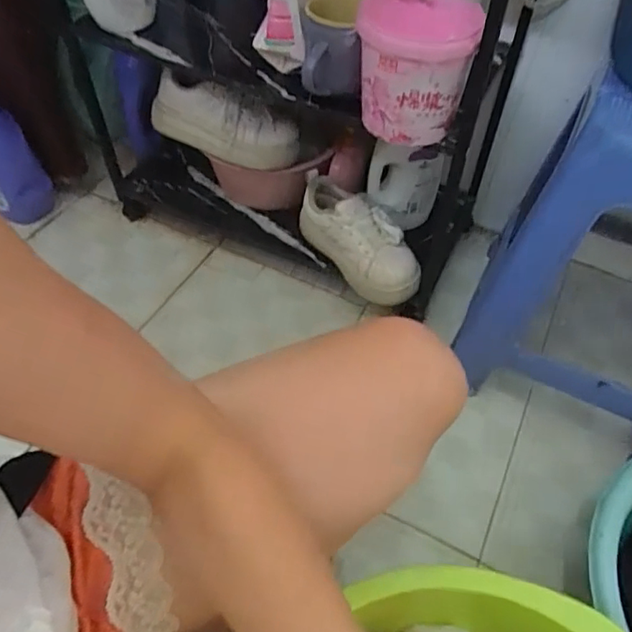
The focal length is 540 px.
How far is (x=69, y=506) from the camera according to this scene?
40.7 cm

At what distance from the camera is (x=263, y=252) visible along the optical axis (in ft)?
3.172

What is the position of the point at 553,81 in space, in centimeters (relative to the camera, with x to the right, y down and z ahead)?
(37.1, -36.6, 81.1)

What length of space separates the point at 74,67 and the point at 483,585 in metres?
0.895

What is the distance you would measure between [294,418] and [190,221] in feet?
2.263

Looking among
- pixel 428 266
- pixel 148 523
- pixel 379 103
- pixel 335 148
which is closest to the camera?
pixel 148 523

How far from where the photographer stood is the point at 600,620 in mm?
495

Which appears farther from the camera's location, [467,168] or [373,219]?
[467,168]

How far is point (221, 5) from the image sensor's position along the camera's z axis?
35.53 inches

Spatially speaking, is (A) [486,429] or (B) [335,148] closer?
(A) [486,429]

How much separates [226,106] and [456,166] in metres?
0.364

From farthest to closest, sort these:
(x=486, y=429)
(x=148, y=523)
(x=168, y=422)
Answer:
(x=486, y=429)
(x=148, y=523)
(x=168, y=422)

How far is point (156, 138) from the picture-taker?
1.082 meters

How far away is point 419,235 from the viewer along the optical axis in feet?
3.137

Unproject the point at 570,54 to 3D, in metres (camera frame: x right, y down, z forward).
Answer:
(0.372, -0.383, 0.756)

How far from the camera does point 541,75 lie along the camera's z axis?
81.2 cm

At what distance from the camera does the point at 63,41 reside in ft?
2.682

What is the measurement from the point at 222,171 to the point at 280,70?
0.282 m

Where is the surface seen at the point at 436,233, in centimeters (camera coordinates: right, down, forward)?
(21.7, -14.9, 95.3)

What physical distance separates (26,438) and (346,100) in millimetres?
554

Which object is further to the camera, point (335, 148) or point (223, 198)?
point (223, 198)

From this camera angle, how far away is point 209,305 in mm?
933

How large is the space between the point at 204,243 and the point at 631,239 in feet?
2.470
